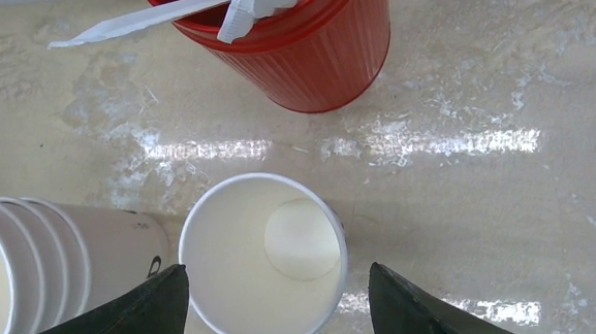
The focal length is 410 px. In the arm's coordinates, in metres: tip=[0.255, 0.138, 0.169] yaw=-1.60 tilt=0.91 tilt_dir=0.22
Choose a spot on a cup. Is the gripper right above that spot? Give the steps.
Cup: at (262, 248)
Going straight down, the gripper lands at: (343, 247)
Offset right in the image ~ -0.060 m
Offset up in the image ~ -0.002 m
Image right, in the arm's axes = (cos(yaw), sin(yaw)) = (cos(-1.60), sin(-1.60)) = (-0.029, -1.000)
Image up, in the arm's axes = (-sin(yaw), cos(yaw)) = (1.000, -0.029)
Move = offset right * image right + offset up * image up = -0.060 * (-0.029, -1.000) + (-0.002) * (1.000, -0.029) = (0.000, 0.060) m
Target = tip + move = (0.255, 0.138) + (0.000, 0.060) = (0.255, 0.198) m
Distance to move = sqrt(0.000**2 + 0.060**2) = 0.060 m
Lined up (within 0.02 m)? 0.060 >= 0.02, so no
